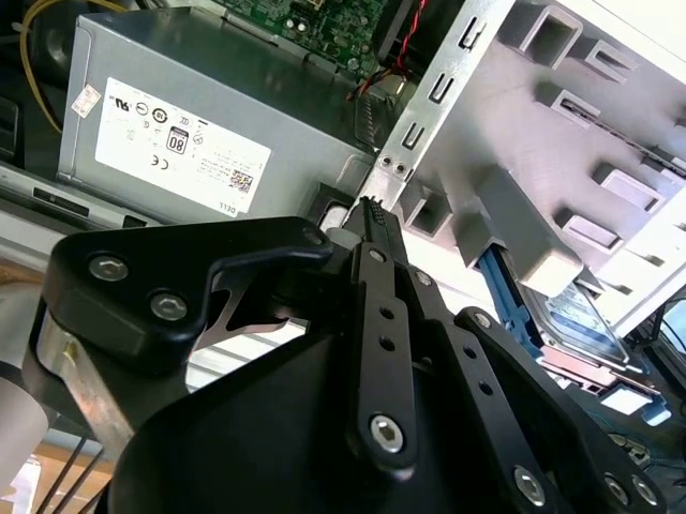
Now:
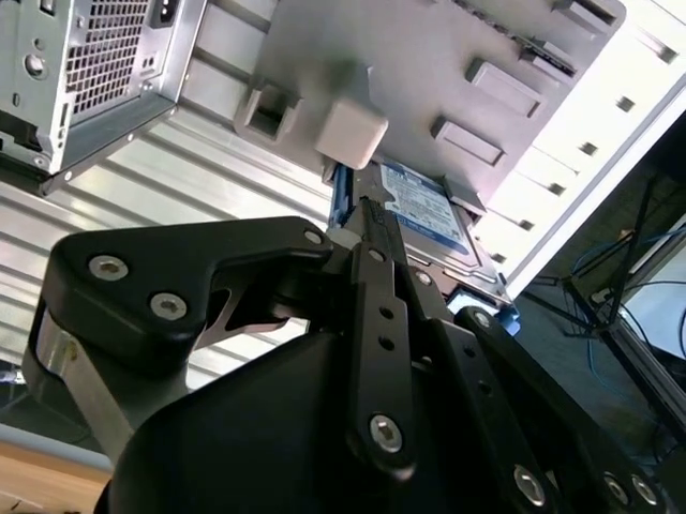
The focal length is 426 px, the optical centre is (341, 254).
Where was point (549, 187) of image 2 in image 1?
[651, 260]
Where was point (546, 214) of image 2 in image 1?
[645, 282]
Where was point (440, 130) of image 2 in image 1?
[567, 221]
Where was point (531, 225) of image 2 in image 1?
[629, 290]
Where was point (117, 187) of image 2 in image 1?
hidden
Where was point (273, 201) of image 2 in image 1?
hidden
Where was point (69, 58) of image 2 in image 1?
hidden
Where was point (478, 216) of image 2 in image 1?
[597, 294]
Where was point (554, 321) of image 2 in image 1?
hidden
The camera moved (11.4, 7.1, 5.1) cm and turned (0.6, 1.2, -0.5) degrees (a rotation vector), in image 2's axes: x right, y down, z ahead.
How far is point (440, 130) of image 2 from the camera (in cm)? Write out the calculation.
Same point in image 1: (567, 221)
Lens distortion: small
Corrected for the turn = (567, 221) rotated by (-0.6, -1.2, 0.5) degrees = (556, 228)
Shift in x = 556 − 440 = 116 px
Pixels from centre = 556 − 341 = 215 px
Depth = (focal length × move right − pixels from centre × move ahead) ÷ shift = (426 × 11.4 − 215 × 5.1) ÷ 116 = (4856.4 − 1096.5) ÷ 116 = 3759.9 ÷ 116 = 32.4 cm
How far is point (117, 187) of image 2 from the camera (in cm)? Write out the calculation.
Same point in image 1: hidden, so can't triangulate
Depth ≈ 37.0 cm
